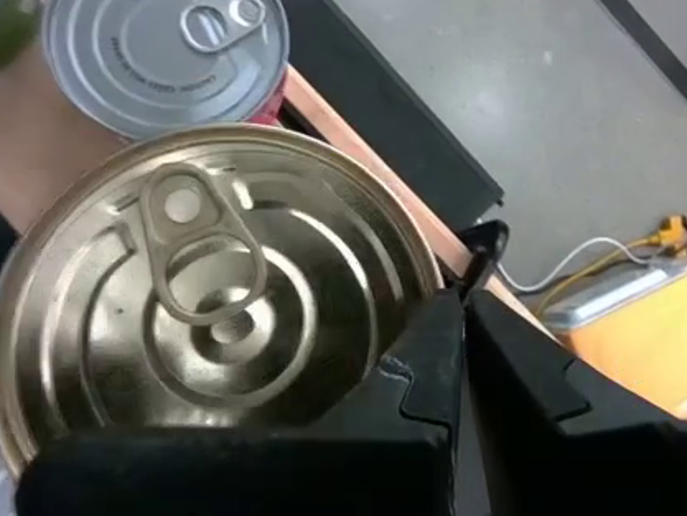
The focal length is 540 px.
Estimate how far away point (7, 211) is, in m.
0.205
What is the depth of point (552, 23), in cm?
124.4
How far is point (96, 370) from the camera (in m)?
0.107
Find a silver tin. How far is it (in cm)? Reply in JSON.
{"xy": [216, 281], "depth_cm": 12.0}
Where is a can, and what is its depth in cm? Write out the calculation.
Location: (165, 22)
Edges: (45, 48), (285, 17)
Span in the image = √((285 - 45)² + (48 - 17)²) = 242 px
True span ≈ 8.3 cm
Distance = focal length · true span / span in the image = 540 · 8.3 / 242 = 18.5 cm
